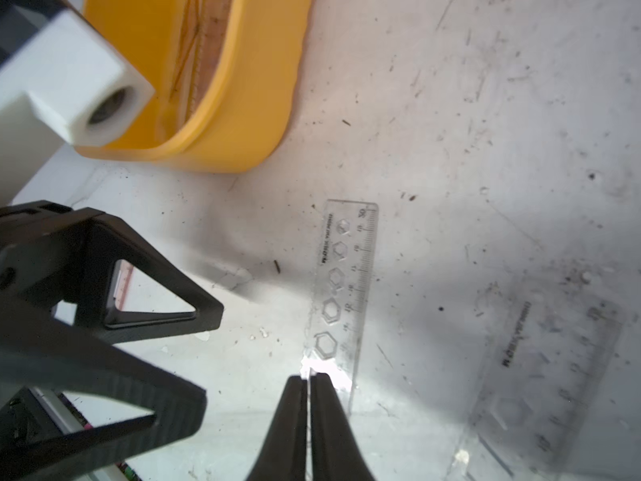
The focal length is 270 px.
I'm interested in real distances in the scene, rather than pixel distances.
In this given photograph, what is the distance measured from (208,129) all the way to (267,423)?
0.161 m

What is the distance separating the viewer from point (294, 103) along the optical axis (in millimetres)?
174

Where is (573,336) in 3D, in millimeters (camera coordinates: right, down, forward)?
(97, 34, 109)

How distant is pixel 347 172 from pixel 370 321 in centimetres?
7.7

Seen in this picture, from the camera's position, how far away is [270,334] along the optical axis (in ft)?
0.554

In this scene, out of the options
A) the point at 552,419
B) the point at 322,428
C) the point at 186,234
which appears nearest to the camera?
the point at 322,428

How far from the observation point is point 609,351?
10.5 cm

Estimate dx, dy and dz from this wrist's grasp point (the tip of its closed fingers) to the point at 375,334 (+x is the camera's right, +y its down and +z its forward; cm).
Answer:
(3.3, -0.4, 4.5)

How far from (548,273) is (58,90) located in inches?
7.36

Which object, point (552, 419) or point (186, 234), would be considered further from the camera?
point (186, 234)

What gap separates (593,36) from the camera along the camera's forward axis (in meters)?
0.113

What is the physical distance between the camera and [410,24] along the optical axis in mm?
145

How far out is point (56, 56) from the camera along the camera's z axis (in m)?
0.080

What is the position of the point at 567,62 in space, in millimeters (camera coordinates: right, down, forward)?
(102, -68, 116)

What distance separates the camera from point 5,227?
3.68 inches

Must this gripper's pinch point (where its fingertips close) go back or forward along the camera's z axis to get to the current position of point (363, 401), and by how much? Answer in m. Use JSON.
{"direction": "forward", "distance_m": 0.046}

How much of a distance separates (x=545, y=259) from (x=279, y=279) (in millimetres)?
130

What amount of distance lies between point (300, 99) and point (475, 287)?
140 millimetres

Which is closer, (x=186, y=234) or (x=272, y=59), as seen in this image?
(x=272, y=59)

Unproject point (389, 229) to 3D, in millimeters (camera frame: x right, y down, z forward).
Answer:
(36, -5, 142)

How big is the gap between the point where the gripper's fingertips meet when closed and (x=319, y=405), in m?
0.019

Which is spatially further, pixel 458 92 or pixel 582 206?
pixel 458 92

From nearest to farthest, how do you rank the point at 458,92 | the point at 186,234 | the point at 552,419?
1. the point at 552,419
2. the point at 458,92
3. the point at 186,234

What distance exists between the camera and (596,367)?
0.347 ft

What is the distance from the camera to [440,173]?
133mm

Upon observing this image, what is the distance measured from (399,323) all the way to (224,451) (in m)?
0.145

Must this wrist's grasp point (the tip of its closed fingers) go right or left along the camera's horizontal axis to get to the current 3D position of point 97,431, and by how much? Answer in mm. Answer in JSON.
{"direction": "left", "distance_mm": 75}
